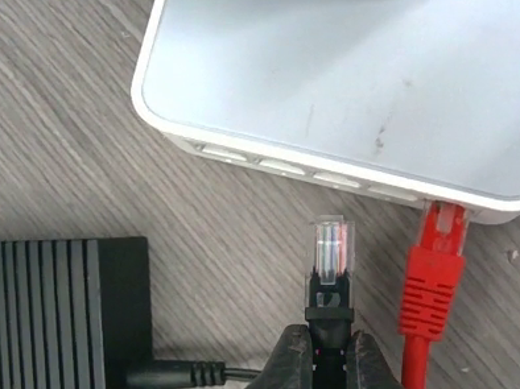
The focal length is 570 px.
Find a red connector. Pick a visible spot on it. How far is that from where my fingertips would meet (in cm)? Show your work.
Where the fingertips would meet: pixel (333, 344), depth ≈ 14.9 cm
Red connector: pixel (436, 261), depth ≈ 13.7 cm
Ahead = object depth − fingertip depth = 13.7 − 14.9 = -1.2 cm
Right of the fingertips ≈ 2.5 cm
Down from the fingertips ≈ -2.1 cm
Distance = √(ahead² + right² + down²) = √((-1.2)² + 2.5² + (-2.1)²) = 3.5 cm
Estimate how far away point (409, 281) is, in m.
0.14
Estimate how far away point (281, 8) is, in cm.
13.4
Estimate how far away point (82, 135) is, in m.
0.17
